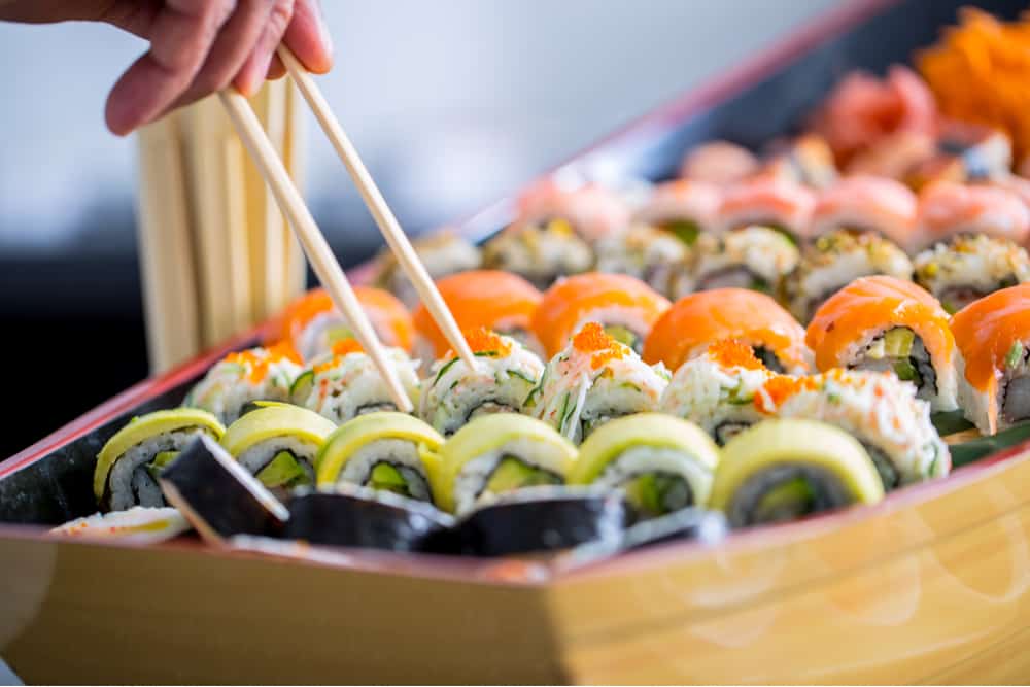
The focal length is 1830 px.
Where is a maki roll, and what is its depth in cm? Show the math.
Position in the image: (865, 418)
Endpoints: (775, 377), (950, 457)
Span in the image = sqrt((950 - 775)^2 + (457 - 377)^2) = 192 px
Physical span ≈ 5.3 cm
Depth = focal length * physical span / span in the image = 1830 * 5.3 / 192 = 50.5 cm
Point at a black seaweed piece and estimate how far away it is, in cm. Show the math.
Position in the image: (541, 522)
Endpoints: (452, 535), (627, 510)
Span in the image = sqrt((627 - 452)^2 + (535 - 510)^2) = 177 px
Physical span ≈ 4.4 cm
Depth = focal length * physical span / span in the image = 1830 * 4.4 / 177 = 45.5 cm
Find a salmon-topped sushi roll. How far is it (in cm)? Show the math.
Position in the image: (724, 325)
Endpoints: (652, 328), (802, 334)
Span in the image = sqrt((802 - 652)^2 + (334 - 328)^2) = 150 px
Physical span ≈ 5.0 cm
Depth = focal length * physical span / span in the image = 1830 * 5.0 / 150 = 61.0 cm
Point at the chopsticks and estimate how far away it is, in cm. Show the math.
Position in the image: (378, 207)
Endpoints: (282, 46), (474, 368)
Span in the image = sqrt((474 - 282)^2 + (368 - 46)^2) = 375 px
Physical span ≈ 12.0 cm
Depth = focal length * physical span / span in the image = 1830 * 12.0 / 375 = 58.6 cm
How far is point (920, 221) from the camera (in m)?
0.75
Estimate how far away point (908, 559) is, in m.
0.47
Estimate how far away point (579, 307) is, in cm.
66.1
